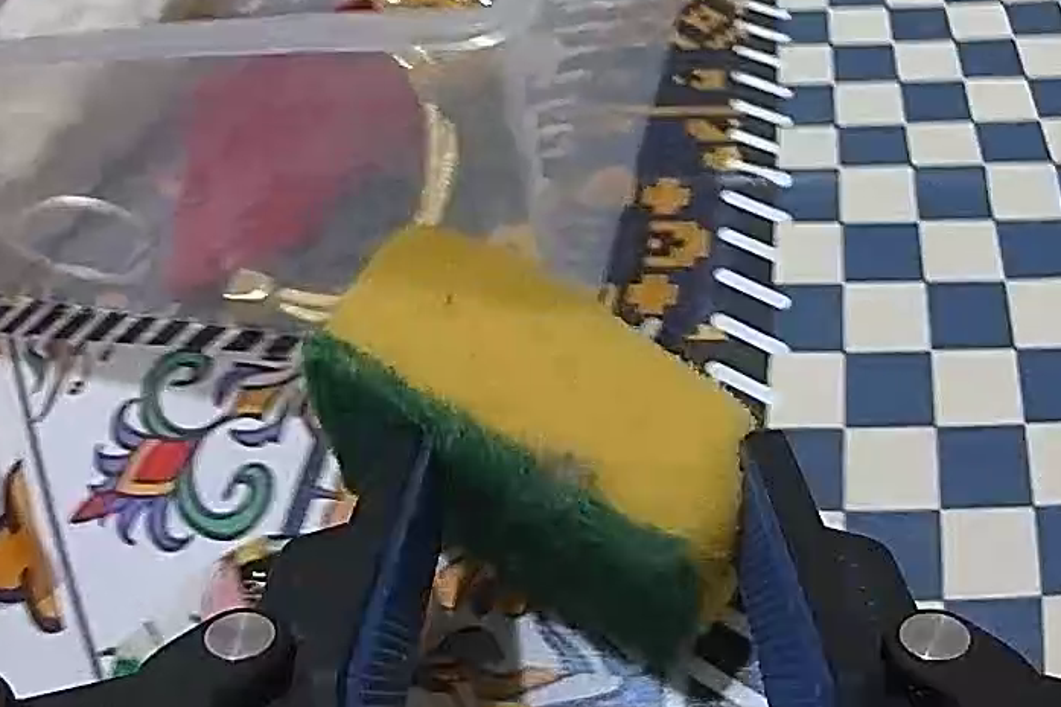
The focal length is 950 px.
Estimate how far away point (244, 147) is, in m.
0.137
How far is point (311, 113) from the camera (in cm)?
12.7
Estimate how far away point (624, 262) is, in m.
0.180
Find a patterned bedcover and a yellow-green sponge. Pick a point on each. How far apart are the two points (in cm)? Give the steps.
Patterned bedcover: at (936, 215), depth ≈ 17.2 cm
Yellow-green sponge: at (582, 448), depth ≈ 11.1 cm
Offset across the image ≈ 7.5 cm
Depth offset = 17.2 - 11.1 = 6.1 cm
Distance = sqrt(offset across the image^2 + depth offset^2) = sqrt(7.5^2 + 6.1^2) = 9.7 cm
